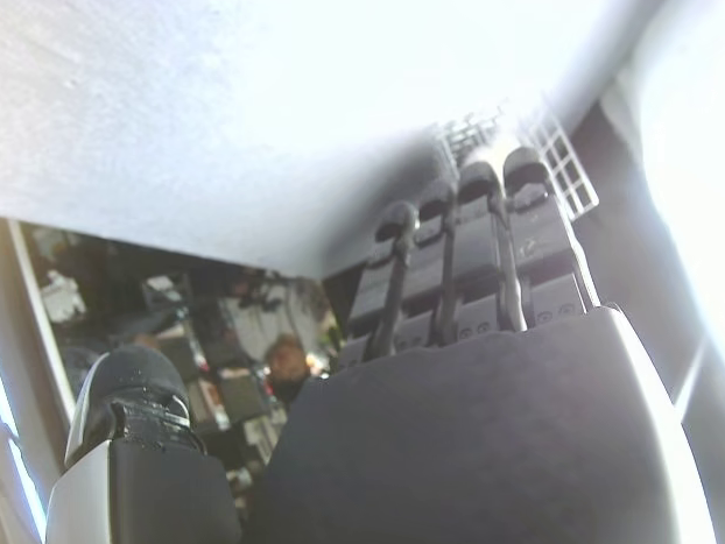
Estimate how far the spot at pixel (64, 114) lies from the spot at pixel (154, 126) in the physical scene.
Approximately 4.9 centimeters.
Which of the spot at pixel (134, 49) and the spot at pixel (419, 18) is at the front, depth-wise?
The spot at pixel (134, 49) is the nearer one.
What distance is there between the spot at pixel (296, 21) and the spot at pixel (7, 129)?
It comes to 17.7 centimeters.
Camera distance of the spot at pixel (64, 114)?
Its depth is about 21.6 centimeters.
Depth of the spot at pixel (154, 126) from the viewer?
Approximately 25.2 centimeters.
